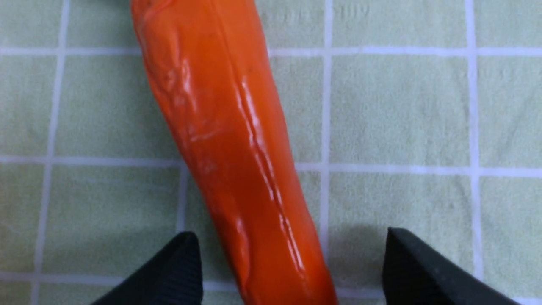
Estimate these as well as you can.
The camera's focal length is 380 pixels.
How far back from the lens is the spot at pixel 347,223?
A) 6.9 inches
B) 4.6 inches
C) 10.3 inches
B
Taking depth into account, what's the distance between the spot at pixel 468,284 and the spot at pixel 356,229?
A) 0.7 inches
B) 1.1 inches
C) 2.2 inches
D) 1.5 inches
D
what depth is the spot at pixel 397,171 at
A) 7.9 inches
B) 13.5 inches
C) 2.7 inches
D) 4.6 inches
D
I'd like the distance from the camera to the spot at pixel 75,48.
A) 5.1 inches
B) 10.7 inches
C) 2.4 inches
A
